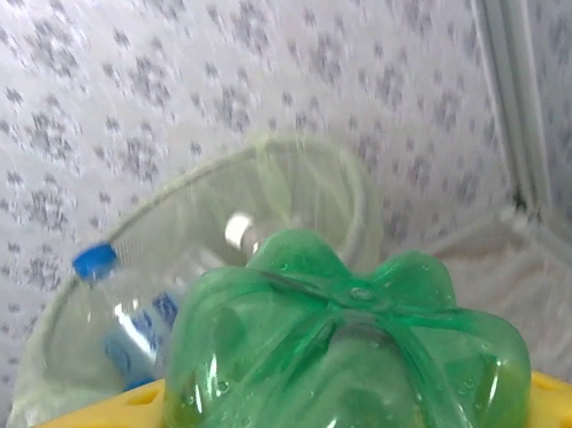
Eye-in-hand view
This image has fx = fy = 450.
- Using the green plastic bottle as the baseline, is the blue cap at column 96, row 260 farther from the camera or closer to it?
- farther
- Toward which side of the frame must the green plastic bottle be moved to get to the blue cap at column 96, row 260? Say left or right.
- left
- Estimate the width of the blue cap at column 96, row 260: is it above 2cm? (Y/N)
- Y
